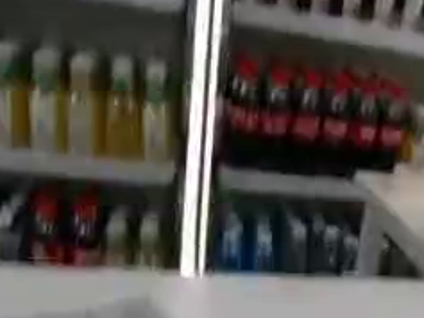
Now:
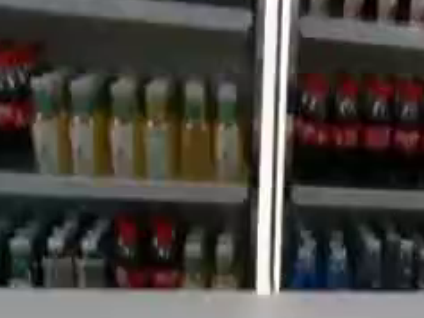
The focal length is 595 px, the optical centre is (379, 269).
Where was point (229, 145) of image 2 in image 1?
[157, 125]
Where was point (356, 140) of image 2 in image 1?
[285, 127]
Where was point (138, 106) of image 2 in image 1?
[61, 79]
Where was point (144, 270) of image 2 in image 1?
[62, 246]
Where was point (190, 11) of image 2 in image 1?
out of view
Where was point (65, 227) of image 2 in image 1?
out of view
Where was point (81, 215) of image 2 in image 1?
out of view
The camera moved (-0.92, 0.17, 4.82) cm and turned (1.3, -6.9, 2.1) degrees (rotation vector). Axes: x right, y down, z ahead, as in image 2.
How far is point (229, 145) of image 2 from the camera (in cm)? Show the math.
Same point in image 1: (157, 125)
Lens distortion: small
Without the rotation = (157, 125) rotated by (-1.3, 6.9, -2.1) degrees = (232, 151)
Disparity in y = 151 − 145 = 6 px, too small to triangulate
Estimated depth ≈ 128.1 cm
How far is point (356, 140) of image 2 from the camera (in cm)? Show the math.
Same point in image 1: (285, 127)
Lens distortion: small
Without the rotation = (285, 127) rotated by (-1.3, 6.9, -2.1) degrees = (353, 145)
Disparity in y = 145 − 140 = 5 px, too small to triangulate
Estimated depth ≈ 134.5 cm
